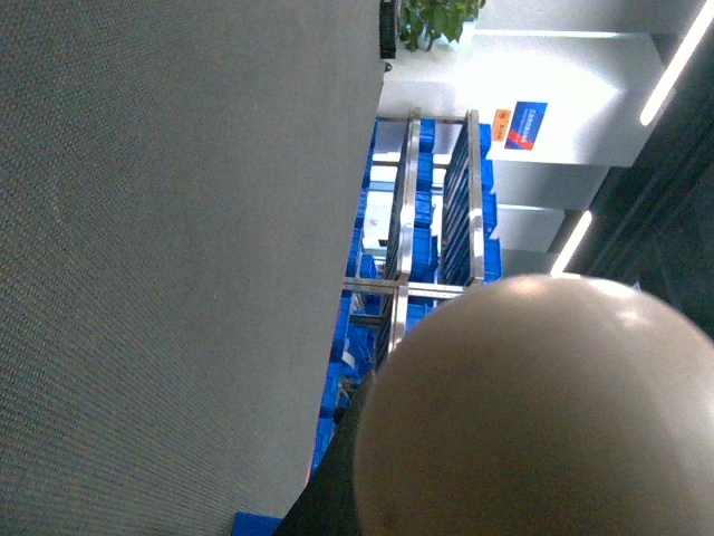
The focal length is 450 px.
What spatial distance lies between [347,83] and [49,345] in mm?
664

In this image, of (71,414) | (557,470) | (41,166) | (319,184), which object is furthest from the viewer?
(319,184)

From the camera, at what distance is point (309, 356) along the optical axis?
0.61 meters

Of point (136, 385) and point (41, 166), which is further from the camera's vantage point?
point (136, 385)

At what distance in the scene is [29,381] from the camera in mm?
149

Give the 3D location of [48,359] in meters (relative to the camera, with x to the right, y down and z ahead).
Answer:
(-0.113, 0.029, 0.156)

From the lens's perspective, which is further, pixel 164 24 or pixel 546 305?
pixel 164 24

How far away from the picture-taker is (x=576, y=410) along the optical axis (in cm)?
6.8

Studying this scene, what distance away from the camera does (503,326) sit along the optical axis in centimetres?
7.8

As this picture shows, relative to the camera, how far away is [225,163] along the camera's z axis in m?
0.29

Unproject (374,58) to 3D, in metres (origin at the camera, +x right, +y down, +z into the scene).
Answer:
(0.012, -0.507, 1.023)

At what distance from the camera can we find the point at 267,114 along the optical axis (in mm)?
361

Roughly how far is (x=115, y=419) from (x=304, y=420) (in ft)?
1.41

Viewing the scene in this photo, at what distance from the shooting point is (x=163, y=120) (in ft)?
0.70

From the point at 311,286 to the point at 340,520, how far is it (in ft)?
1.69

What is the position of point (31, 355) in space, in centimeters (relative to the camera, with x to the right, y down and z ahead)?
(-11.4, 2.6, 14.9)

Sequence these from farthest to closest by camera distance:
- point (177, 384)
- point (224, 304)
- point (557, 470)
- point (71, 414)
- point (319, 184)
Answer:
point (319, 184) → point (224, 304) → point (177, 384) → point (71, 414) → point (557, 470)

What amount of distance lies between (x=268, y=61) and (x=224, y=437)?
0.29 metres

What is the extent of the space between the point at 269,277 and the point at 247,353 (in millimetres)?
76

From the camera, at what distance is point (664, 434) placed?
6.5 cm

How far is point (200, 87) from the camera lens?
0.25 metres

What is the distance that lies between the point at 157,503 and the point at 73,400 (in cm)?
10.3

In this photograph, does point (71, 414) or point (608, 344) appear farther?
point (71, 414)
